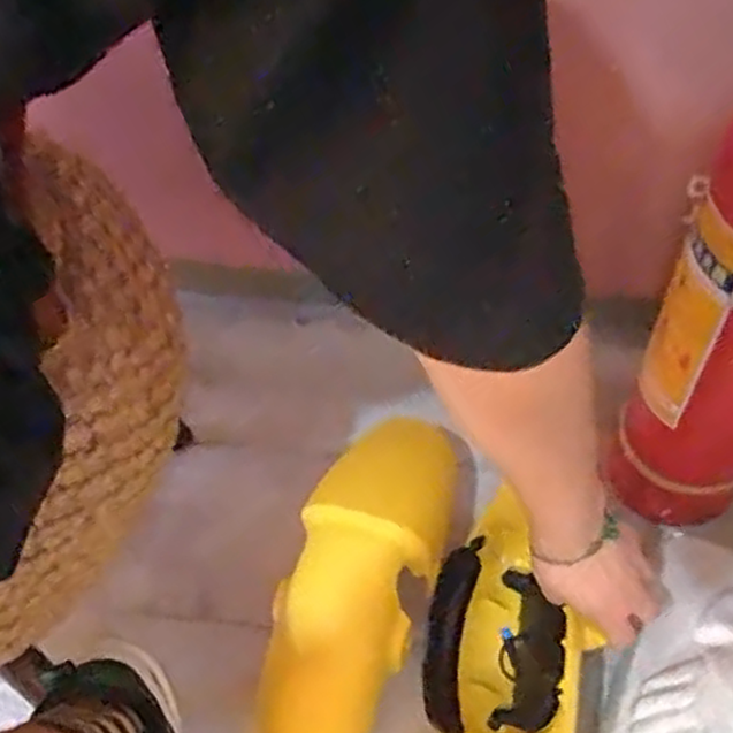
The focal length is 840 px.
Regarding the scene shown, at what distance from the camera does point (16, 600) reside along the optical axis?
502 mm

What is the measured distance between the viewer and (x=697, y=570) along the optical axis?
68.1cm

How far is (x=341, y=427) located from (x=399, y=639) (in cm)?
30.6

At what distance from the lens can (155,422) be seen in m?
0.574

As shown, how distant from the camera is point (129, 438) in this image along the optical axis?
0.553 meters

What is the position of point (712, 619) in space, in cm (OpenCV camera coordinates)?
(27.5, 20.2, 63.2)

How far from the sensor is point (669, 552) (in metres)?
0.697

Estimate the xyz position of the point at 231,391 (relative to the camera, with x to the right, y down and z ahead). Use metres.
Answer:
(-0.148, 0.034, 0.935)

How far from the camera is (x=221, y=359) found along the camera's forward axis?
0.939 m

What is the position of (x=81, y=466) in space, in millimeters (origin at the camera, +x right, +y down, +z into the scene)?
(-178, 65, 524)

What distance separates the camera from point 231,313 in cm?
93.7

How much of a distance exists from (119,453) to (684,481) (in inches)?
18.76

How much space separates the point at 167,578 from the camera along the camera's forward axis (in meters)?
0.770

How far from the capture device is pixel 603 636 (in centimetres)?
60.1
